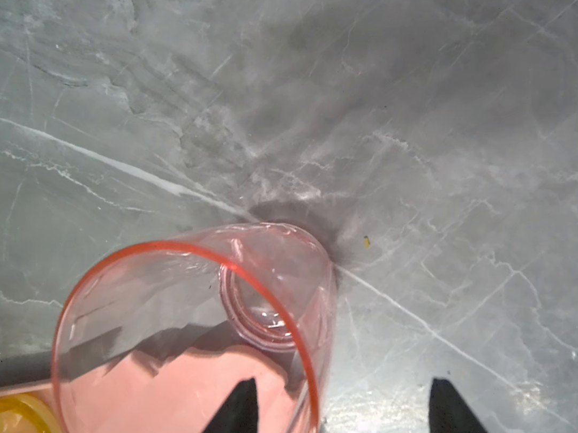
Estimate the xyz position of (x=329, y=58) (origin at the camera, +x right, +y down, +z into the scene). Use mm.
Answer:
(21, -74, 174)

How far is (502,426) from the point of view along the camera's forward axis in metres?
0.17

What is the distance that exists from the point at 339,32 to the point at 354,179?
0.222 feet

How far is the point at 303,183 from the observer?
0.613 ft

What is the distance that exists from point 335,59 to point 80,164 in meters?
0.16

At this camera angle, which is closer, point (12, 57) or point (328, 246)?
point (328, 246)

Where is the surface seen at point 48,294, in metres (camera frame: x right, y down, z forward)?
(-0.144, 0.043, 0.242)

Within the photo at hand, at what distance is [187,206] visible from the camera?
8.18 inches

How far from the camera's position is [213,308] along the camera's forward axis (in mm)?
205

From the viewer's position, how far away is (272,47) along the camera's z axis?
7.16 inches

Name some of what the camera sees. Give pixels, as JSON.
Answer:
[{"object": "short pink glass", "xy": [275, 266]}]

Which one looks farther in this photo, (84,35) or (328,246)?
(84,35)

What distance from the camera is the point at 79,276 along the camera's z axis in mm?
235

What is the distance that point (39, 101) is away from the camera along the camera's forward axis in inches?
8.88

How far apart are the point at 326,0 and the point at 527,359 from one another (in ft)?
0.63

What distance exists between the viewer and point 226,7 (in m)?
0.19

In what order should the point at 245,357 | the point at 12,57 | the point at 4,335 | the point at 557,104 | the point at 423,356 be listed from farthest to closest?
1. the point at 4,335
2. the point at 12,57
3. the point at 245,357
4. the point at 423,356
5. the point at 557,104
